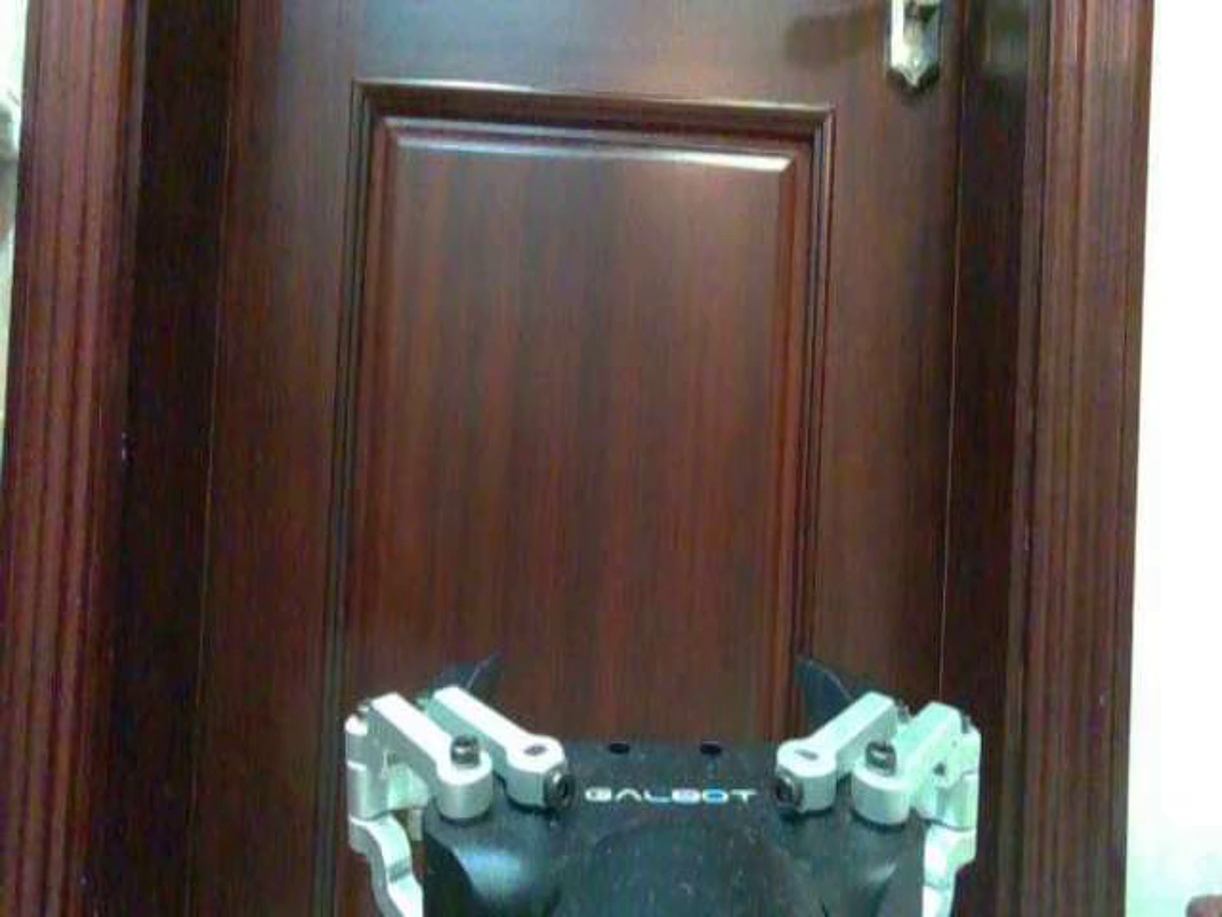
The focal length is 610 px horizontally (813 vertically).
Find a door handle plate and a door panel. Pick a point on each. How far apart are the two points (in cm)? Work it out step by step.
Door handle plate: at (913, 44), depth ≈ 55.3 cm
Door panel: at (571, 402), depth ≈ 55.7 cm
Difference in the image plane ≈ 39.3 cm
Depth difference = 55.7 - 55.3 = 0.4 cm
Total distance = √(difference in the image plane² + depth difference²) = √(39.3² + 0.4²) = 39.3 cm
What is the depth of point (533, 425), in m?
0.56
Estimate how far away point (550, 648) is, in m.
0.55
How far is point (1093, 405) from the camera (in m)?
0.44
